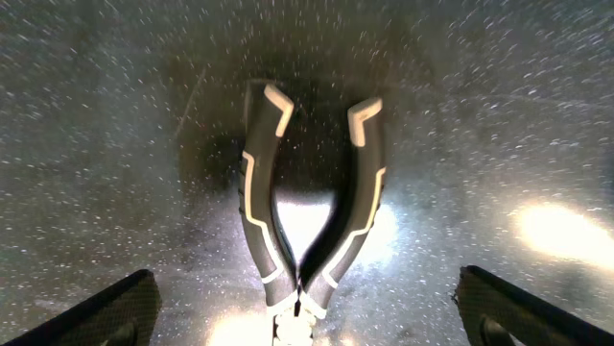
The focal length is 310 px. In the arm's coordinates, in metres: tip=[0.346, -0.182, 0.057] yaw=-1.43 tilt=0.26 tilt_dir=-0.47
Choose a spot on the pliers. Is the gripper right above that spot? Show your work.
Pliers: at (361, 204)
Going straight down, the gripper lands at: (293, 227)
Gap right in the image ≈ 0.027 m
Gap up in the image ≈ 0.016 m
Image right, in the arm's axes = (cos(yaw), sin(yaw)) = (cos(-1.43), sin(-1.43)) = (0.140, -0.990)
Image up, in the arm's axes = (-sin(yaw), cos(yaw)) = (0.990, 0.140)
Move = gap right × image right + gap up × image up = 0.027 × (0.140, -0.990) + 0.016 × (0.990, 0.140) = (0.020, -0.024) m
New position = tip + move = (0.346, -0.182) + (0.020, -0.024) = (0.366, -0.206) m
Distance to move = √(0.020² + (-0.024)²) = 0.031 m
Lined up (within 0.02 m)? 0.031 ≥ 0.02, so no
